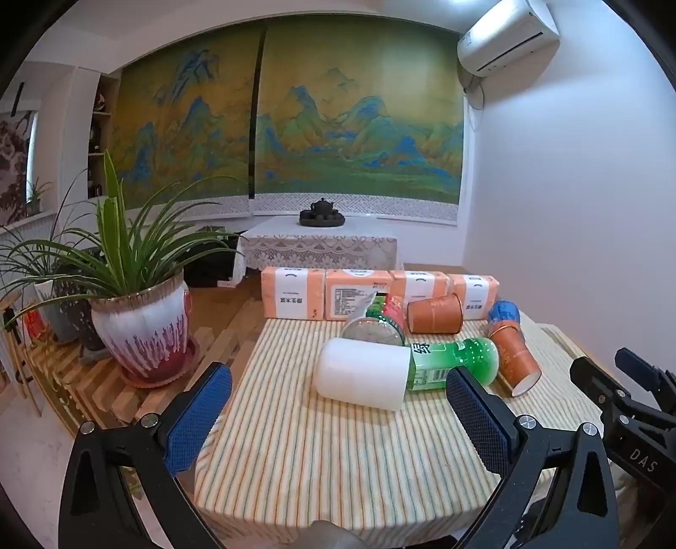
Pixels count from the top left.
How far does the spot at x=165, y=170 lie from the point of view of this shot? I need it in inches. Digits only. 61.5
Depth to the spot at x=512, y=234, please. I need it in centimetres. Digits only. 123.9
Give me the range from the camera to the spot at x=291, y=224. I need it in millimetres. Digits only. 1359
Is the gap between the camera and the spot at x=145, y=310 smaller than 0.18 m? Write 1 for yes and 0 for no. 0
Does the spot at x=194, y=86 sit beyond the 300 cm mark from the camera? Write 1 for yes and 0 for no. 0
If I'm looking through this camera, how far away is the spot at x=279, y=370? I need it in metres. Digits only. 0.334
